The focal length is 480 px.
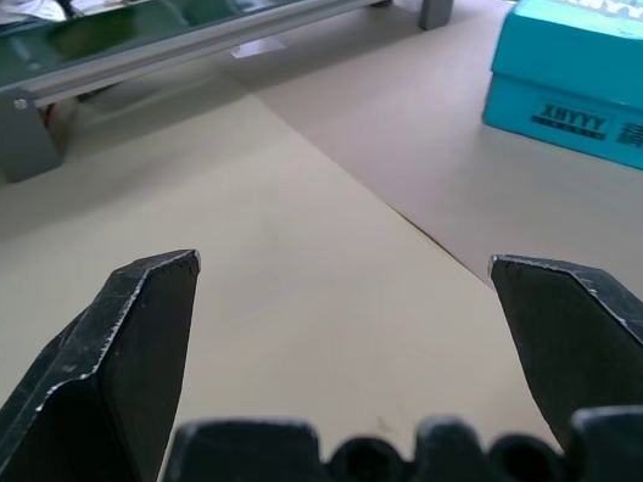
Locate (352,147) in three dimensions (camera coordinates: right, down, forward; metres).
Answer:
(0.024, -0.073, 0.377)

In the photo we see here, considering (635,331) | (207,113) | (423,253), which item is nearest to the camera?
(635,331)

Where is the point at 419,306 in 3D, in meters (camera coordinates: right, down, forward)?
(0.054, 0.036, 0.267)

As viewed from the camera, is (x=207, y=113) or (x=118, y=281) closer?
(x=118, y=281)

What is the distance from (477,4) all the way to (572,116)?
11.99 inches

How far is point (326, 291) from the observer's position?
274 mm

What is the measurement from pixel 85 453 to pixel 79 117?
0.411 m

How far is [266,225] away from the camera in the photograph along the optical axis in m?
0.313

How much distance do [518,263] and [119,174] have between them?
0.323 m

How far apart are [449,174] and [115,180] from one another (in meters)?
0.243

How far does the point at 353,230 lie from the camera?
1.017 feet

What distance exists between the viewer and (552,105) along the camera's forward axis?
0.359 metres

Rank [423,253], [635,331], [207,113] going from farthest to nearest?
1. [207,113]
2. [423,253]
3. [635,331]

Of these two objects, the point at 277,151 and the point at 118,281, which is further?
the point at 277,151

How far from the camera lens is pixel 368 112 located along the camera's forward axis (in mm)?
415

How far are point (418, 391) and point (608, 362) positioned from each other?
0.556 ft

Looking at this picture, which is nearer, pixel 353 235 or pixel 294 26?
pixel 353 235

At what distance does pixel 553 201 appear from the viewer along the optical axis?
1.087ft

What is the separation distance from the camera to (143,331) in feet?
0.228

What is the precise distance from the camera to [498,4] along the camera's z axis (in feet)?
1.920

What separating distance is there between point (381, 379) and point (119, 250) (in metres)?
0.176

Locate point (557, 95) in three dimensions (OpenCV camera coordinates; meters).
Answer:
(0.171, -0.106, 0.352)

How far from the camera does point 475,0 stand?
0.593 meters
